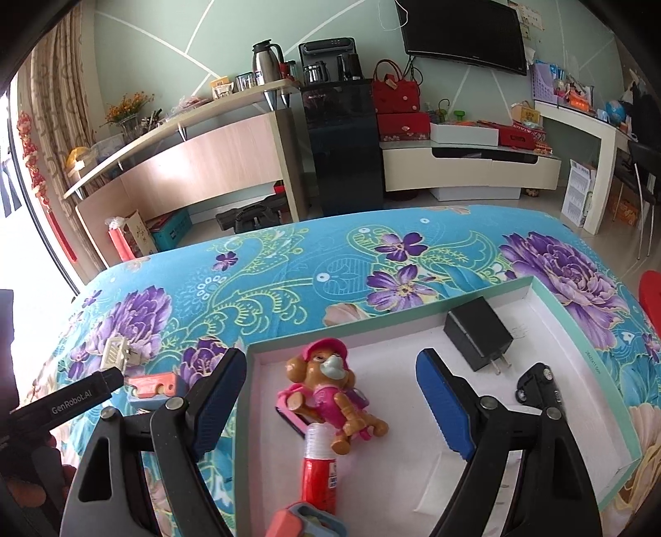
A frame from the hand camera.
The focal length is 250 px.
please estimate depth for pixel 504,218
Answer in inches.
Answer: Approx. 12.8 inches.
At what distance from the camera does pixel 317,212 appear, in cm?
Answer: Approx. 135.4 centimeters.
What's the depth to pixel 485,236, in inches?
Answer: Approx. 11.8 inches.
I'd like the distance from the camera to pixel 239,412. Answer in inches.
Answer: Approx. 6.3 inches.
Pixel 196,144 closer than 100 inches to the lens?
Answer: Yes.
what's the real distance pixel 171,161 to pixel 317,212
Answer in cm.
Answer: Approx. 95.3 centimeters.
